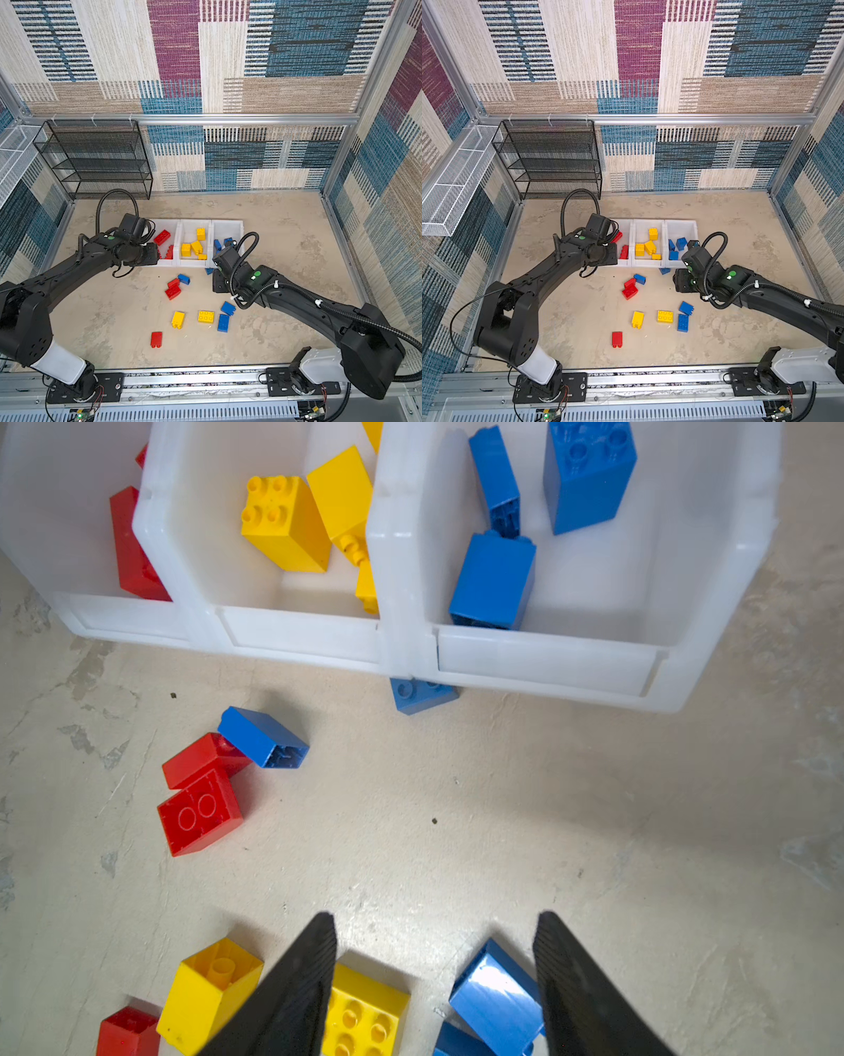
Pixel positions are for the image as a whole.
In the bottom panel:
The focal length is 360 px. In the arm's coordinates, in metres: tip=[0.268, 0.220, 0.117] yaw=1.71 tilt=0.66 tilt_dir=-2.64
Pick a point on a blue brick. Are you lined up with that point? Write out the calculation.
Blue brick: at (495, 993)
Going straight down, the gripper lands at: (482, 861)
Offset right in the picture ≈ 0.008 m
Offset up in the picture ≈ -0.055 m
Picture right, in the arm's axes = (cos(yaw), sin(yaw)) = (cos(1.71), sin(1.71)) = (-0.139, 0.990)
Picture up, in the arm's axes = (-sin(yaw), cos(yaw)) = (-0.990, -0.139)
Move = offset right × picture right + offset up × picture up = 0.008 × (-0.139, 0.990) + (-0.055) × (-0.990, -0.139) = (0.053, 0.016) m
New position = tip + move = (0.268, 0.220) + (0.053, 0.016) = (0.321, 0.236) m
Length of the move = √(0.053² + 0.016²) = 0.055 m
Lined up (within 0.02 m)? 0.055 ≥ 0.02, so no
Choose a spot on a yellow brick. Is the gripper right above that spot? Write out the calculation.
Yellow brick: at (367, 1016)
Going straight down, the gripper lands at: (482, 861)
Offset right in the picture ≈ -0.056 m
Offset up in the picture ≈ -0.070 m
Picture right, in the arm's axes = (cos(yaw), sin(yaw)) = (cos(1.71), sin(1.71)) = (-0.139, 0.990)
Picture up, in the arm's axes = (-sin(yaw), cos(yaw)) = (-0.990, -0.139)
Move = offset right × picture right + offset up × picture up = -0.056 × (-0.139, 0.990) + (-0.070) × (-0.990, -0.139) = (0.077, -0.046) m
New position = tip + move = (0.268, 0.220) + (0.077, -0.046) = (0.345, 0.174) m
Length of the move = √(0.077² + (-0.046)²) = 0.090 m
Lined up (within 0.02 m)? 0.090 ≥ 0.02, so no
